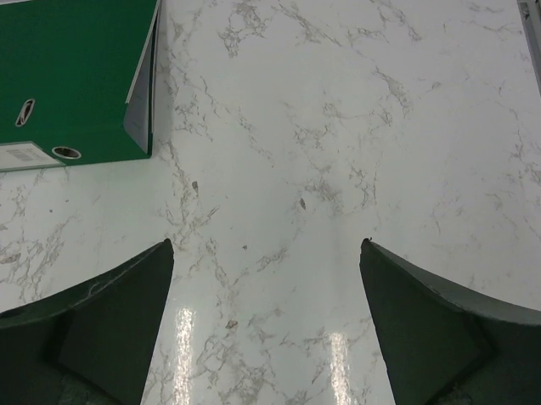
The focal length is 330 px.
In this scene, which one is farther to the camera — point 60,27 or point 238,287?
point 60,27

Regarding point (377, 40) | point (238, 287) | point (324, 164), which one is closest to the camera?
point (238, 287)

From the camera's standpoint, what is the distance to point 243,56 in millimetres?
440

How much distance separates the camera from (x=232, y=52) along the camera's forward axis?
443 mm

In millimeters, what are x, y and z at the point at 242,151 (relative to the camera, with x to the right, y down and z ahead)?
(-34, -61, 401)

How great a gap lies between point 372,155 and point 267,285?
18.8cm

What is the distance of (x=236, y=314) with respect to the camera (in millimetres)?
349

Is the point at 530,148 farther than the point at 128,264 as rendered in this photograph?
Yes

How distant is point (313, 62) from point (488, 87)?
0.21m

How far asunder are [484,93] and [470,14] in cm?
11.6

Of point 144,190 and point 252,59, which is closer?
point 144,190

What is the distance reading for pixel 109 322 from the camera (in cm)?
9.1

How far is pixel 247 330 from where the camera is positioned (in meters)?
0.34

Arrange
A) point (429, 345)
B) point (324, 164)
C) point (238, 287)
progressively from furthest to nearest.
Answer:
point (324, 164), point (238, 287), point (429, 345)

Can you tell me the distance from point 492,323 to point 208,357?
0.33 metres

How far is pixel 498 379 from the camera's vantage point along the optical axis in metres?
0.06

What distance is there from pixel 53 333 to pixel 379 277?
0.10 m

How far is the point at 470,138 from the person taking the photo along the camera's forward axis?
0.38 m

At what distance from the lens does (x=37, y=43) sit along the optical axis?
0.43 metres

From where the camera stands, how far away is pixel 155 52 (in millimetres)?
449

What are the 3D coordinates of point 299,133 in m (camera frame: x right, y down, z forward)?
(0.035, -0.083, 0.400)

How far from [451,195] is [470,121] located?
9.5cm

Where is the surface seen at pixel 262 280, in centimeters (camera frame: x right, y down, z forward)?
(-0.9, 8.4, 35.6)
